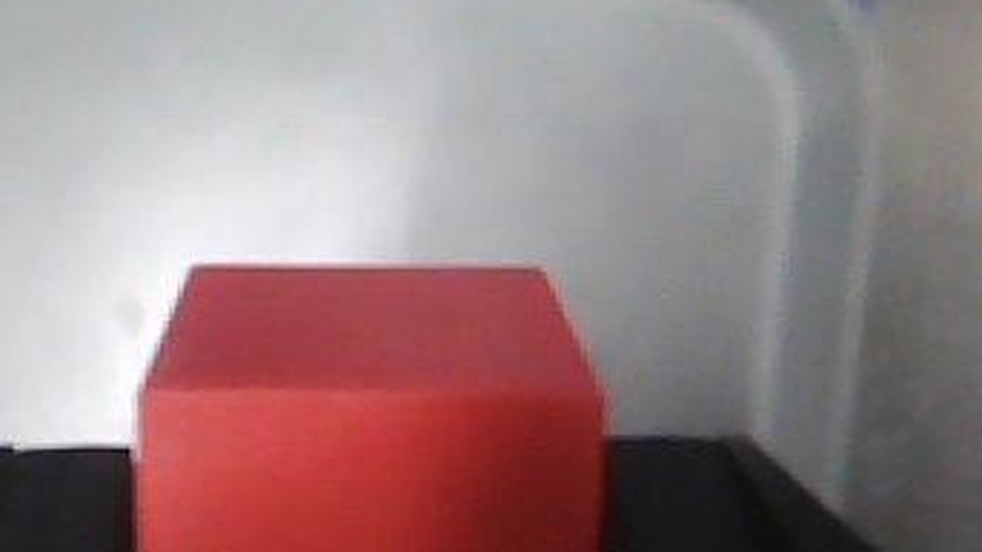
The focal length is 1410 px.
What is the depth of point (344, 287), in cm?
12.8
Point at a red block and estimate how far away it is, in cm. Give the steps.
Position in the image: (373, 461)
Edges: (138, 533), (596, 537)
Apparent span = √((596 - 138)² + (537 - 533)²) = 458 px
True span ≈ 3.3 cm
Distance = focal length × true span / apparent span = 1410 × 3.3 / 458 = 10.2 cm
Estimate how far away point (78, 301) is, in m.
0.239
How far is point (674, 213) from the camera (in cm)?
23.4
